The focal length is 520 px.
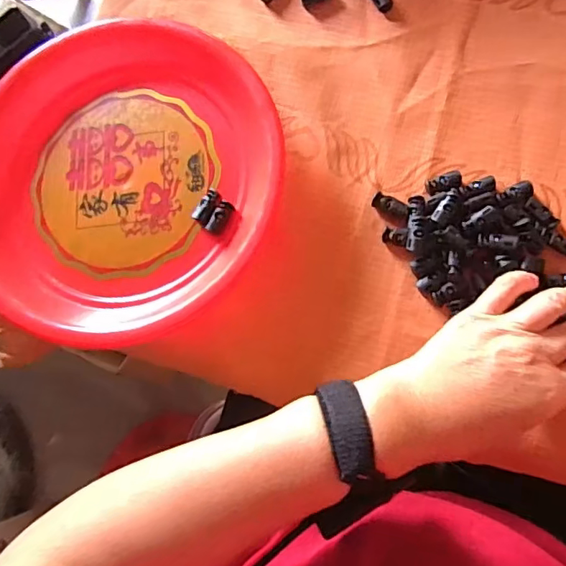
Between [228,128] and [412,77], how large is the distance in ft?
0.514

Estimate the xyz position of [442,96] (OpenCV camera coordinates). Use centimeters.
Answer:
(13.0, -15.1, 41.2)

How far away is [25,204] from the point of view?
1.442 ft

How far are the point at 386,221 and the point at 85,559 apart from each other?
0.287 m

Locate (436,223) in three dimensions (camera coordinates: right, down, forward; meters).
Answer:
(0.113, -0.044, 0.377)

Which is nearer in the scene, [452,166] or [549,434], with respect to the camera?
[549,434]

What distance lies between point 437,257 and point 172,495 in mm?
238

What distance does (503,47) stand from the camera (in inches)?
16.09

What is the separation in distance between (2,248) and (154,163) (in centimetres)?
13.4

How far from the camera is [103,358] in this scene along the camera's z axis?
0.789 m

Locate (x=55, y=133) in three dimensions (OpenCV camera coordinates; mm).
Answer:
(-189, -125, 450)

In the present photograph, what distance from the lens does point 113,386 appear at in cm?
112.3

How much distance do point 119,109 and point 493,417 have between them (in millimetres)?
370

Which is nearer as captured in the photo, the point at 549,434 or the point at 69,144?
the point at 549,434

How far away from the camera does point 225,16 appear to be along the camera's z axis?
46.1cm

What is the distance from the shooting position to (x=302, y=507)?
0.978 feet

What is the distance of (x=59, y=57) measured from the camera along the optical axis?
0.433m

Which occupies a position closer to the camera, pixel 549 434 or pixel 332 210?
pixel 549 434

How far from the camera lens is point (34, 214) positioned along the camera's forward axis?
439 millimetres

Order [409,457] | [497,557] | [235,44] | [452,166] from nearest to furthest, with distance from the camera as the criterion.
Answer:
[409,457]
[497,557]
[452,166]
[235,44]

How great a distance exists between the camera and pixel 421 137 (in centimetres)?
41.0

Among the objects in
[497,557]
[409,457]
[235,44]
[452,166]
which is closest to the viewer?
[409,457]

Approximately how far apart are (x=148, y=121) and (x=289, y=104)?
117 millimetres
